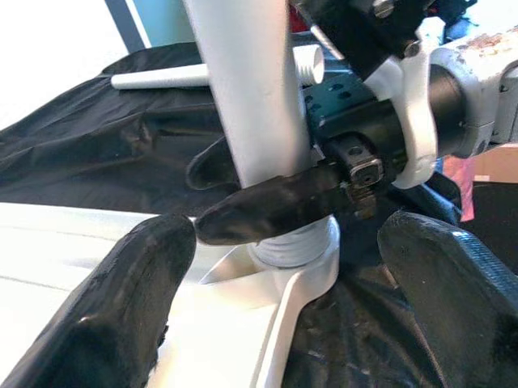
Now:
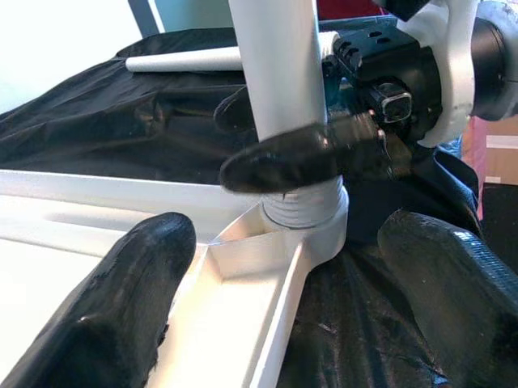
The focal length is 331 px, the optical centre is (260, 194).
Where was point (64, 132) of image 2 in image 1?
[50, 156]
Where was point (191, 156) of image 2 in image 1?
[178, 176]
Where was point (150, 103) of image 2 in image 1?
[135, 123]
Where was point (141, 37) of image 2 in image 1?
[126, 52]
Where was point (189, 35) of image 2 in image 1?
[175, 50]
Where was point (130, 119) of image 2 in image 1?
[116, 140]
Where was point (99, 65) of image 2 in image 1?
[85, 82]
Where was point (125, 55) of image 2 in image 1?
[111, 72]
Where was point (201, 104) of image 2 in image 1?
[187, 123]
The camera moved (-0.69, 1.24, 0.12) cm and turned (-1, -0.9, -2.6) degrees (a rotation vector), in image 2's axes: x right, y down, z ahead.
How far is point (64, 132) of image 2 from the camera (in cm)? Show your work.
In image 1: (50, 156)
Lens distortion: small
With the camera's turn undone = (50, 156) rotated by (1, 0.9, 2.6) degrees = (59, 141)
Parallax in y = 141 − 132 = 9 px, too small to triangulate
Estimated depth ≈ 46.3 cm
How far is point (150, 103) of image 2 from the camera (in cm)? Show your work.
In image 1: (135, 123)
Lens distortion: small
With the camera's turn undone = (135, 123) rotated by (1, 0.9, 2.6) degrees = (144, 112)
Parallax in y = 112 − 103 = 9 px, too small to triangulate
Estimated depth ≈ 43.1 cm
